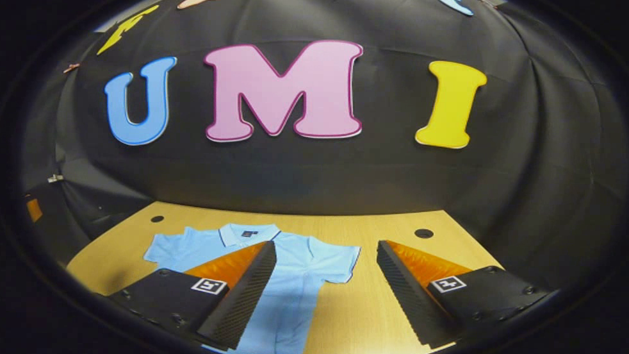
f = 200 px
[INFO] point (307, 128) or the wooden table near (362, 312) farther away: point (307, 128)
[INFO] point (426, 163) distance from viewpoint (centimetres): 50.0
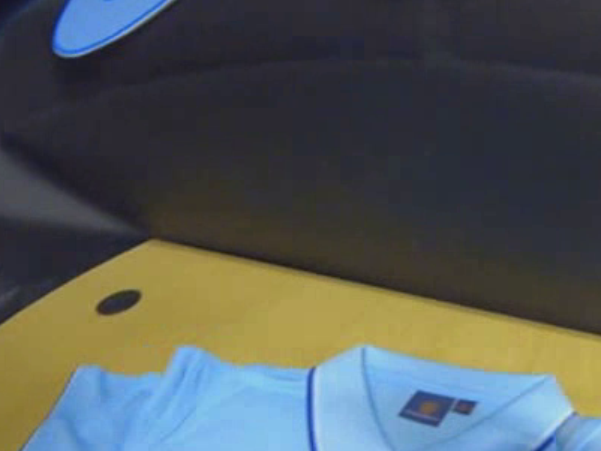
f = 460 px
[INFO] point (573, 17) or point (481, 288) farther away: point (481, 288)
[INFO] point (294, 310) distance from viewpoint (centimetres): 41.9
